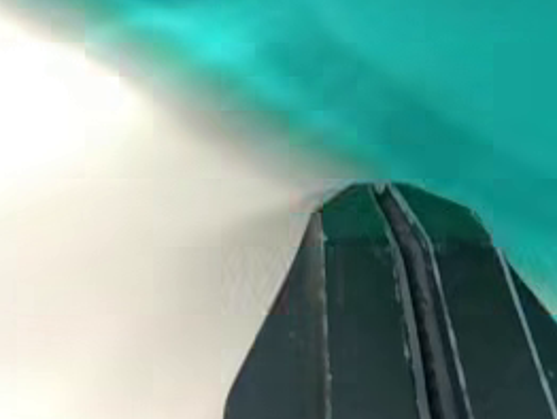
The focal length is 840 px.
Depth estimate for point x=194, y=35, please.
11 cm
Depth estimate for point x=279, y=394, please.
6 cm
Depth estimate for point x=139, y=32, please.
11 cm
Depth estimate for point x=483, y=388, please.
6 cm
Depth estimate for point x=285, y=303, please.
7 cm
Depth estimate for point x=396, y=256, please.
7 cm
